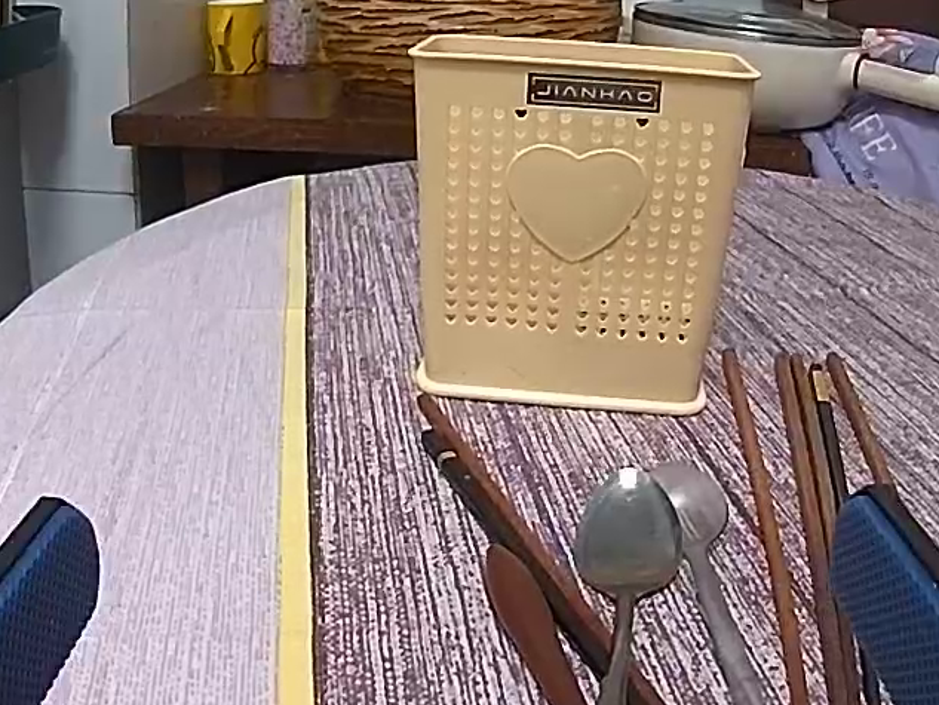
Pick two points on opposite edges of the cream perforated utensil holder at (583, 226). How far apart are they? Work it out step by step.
True size ≈ 13.0 cm
Opposite edges: (419, 213), (727, 234)
Apparent size = √((727 − 419)² + (234 − 213)²) = 309 px
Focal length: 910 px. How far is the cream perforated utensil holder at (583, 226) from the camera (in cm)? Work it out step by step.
Depth = focal length × true size / apparent size = 910 × 13.0 / 309 = 38.3 cm
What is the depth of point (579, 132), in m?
0.362
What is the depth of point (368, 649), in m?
0.256
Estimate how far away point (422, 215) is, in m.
0.386
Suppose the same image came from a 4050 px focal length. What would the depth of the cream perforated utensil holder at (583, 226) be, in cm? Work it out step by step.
Depth = focal length × true size / apparent size = 4050 × 13.0 / 309 = 170.4 cm
